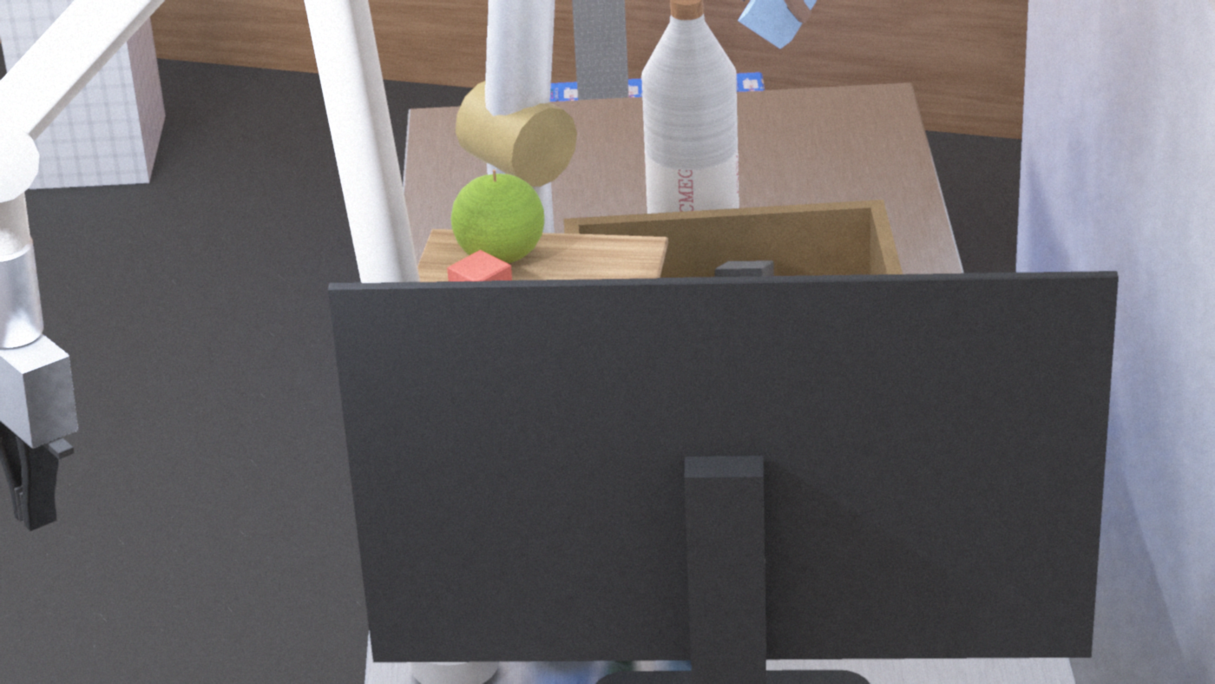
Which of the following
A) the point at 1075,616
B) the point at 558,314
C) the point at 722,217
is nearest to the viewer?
the point at 558,314

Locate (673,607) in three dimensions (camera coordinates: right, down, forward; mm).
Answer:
(48, 194, 1926)

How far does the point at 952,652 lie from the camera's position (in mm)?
1938

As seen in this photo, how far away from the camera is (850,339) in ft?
5.881

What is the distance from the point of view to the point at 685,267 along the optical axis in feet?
8.118

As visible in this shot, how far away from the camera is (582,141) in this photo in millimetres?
2832

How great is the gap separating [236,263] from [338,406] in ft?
1.601

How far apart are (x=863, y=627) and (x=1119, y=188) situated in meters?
0.669

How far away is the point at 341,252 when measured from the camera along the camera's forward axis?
14.542ft

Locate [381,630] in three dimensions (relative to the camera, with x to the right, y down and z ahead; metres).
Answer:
(-0.168, 0.214, 1.950)

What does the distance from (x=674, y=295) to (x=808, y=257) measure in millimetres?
711

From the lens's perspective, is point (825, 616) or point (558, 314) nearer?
point (558, 314)

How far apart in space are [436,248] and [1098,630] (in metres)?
0.881

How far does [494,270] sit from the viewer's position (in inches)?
81.36

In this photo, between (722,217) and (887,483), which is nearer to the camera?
(887,483)

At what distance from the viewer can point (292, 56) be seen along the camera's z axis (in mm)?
4993

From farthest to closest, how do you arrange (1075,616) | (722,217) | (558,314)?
(722,217)
(1075,616)
(558,314)

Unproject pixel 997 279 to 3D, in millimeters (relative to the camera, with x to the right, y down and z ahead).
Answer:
(262, -42, 1762)

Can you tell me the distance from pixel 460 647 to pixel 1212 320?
2.129 feet

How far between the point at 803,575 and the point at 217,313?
2513 millimetres

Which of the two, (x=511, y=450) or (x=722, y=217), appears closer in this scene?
(x=511, y=450)

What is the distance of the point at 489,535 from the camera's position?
6.224 feet

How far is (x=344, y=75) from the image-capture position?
5.827 ft
